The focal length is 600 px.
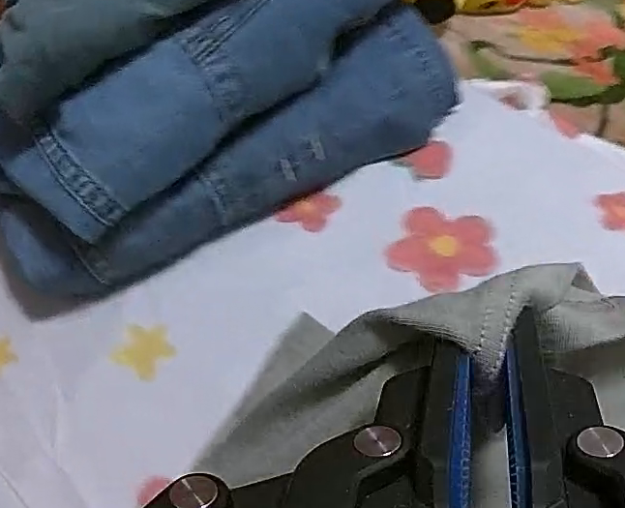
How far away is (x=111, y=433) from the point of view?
0.773ft

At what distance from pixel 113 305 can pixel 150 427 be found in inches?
2.63

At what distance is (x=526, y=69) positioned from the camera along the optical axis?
2.561 feet

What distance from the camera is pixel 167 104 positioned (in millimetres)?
240

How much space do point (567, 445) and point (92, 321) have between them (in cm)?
23.9

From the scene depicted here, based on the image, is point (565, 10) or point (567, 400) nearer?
point (567, 400)

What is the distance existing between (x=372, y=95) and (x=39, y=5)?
170 mm

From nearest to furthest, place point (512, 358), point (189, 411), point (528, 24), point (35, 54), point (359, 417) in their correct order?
point (512, 358) < point (359, 417) < point (35, 54) < point (189, 411) < point (528, 24)

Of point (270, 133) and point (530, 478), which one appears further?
point (270, 133)

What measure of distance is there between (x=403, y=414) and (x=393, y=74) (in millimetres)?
245

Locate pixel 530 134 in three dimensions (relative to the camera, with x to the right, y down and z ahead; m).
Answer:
(0.128, -0.071, 0.341)

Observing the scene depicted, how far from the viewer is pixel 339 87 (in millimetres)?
295

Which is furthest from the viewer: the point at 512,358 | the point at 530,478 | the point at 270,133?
the point at 270,133

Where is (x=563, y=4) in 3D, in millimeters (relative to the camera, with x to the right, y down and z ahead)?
(431, -442, 953)

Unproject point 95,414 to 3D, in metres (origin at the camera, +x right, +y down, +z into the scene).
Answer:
(-0.094, 0.068, 0.241)

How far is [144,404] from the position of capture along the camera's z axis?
0.799 ft

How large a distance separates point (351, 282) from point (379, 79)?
0.346 ft

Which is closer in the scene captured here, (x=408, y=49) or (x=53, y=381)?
(x=53, y=381)

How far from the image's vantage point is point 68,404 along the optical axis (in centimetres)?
24.4

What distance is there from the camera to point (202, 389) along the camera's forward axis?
247 millimetres

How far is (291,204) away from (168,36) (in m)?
0.110

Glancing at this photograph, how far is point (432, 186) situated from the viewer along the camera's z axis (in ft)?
1.040

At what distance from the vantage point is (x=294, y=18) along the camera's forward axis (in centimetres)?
25.4
